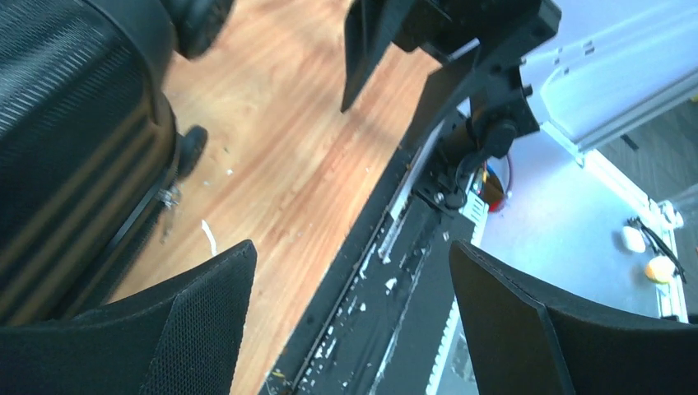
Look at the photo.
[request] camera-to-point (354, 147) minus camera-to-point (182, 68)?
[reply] about 6.6 cm
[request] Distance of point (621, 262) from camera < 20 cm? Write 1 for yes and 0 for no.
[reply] 0
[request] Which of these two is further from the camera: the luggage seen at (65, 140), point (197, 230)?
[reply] point (197, 230)
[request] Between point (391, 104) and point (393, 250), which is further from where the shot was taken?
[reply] point (391, 104)
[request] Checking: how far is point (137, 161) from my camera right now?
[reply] about 15.9 cm
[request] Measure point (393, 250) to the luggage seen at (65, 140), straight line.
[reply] about 33.4 cm
